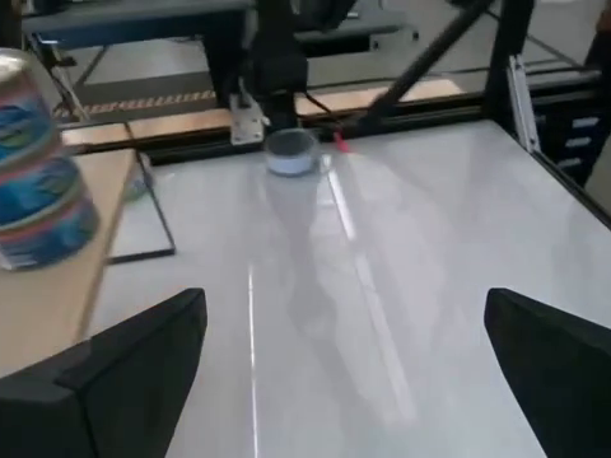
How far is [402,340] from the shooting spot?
39.6 cm

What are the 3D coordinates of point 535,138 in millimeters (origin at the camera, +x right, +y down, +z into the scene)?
(351, -139, 624)

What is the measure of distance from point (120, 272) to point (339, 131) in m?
0.390

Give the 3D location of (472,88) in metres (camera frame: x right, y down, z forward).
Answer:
(0.305, -0.257, 0.748)

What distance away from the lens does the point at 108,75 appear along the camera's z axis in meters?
3.052

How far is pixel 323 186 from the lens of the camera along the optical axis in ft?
1.930

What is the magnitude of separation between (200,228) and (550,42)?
3663 millimetres

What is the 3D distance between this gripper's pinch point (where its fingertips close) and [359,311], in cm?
32.6

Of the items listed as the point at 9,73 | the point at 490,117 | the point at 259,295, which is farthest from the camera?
the point at 490,117

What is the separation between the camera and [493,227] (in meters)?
0.502

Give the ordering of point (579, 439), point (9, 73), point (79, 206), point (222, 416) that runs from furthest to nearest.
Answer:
point (222, 416) > point (79, 206) > point (9, 73) > point (579, 439)

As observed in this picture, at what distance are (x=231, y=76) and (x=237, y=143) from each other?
35.6cm

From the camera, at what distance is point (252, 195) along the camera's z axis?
0.584 metres

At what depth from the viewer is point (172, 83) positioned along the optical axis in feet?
9.139

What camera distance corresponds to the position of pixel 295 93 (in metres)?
0.630

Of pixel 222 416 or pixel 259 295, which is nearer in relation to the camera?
pixel 222 416

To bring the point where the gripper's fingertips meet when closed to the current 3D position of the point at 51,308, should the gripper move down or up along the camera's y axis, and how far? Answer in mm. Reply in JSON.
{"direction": "down", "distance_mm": 30}

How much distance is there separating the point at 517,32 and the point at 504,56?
36mm

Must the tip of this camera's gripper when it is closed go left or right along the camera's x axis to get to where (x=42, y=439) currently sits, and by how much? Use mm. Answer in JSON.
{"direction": "left", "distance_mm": 45}

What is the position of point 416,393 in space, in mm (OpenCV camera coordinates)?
(97, 144, 355)

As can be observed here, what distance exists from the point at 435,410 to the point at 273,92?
472mm

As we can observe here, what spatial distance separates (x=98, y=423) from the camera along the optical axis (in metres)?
0.062

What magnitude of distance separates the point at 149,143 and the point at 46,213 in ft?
1.471

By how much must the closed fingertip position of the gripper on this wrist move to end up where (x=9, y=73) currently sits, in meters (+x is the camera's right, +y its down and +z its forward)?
(-0.177, -0.108, 0.122)

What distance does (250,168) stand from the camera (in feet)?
2.080

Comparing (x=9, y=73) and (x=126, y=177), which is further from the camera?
(x=126, y=177)

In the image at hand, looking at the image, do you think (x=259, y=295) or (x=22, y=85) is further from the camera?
(x=259, y=295)
